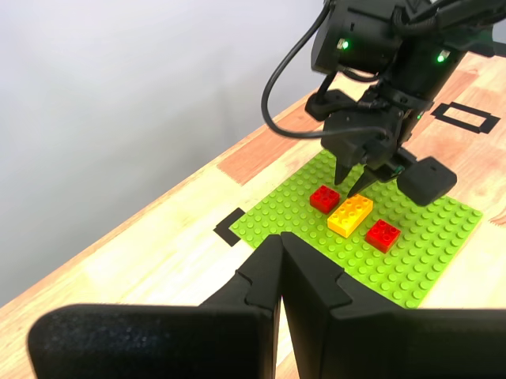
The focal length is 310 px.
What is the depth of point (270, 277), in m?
0.071
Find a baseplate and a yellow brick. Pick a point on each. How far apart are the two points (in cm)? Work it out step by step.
Baseplate: pixel (436, 229), depth ≈ 42.1 cm
Yellow brick: pixel (352, 212), depth ≈ 43.1 cm
Difference across the image ≈ 11.5 cm
Depth difference = 43.1 − 42.1 = 1.0 cm
Straight-line distance = √(difference across the image² + depth difference²) = √(11.5² + 1.0²) = 11.5 cm
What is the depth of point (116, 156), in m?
1.031
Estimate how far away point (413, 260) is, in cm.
39.5
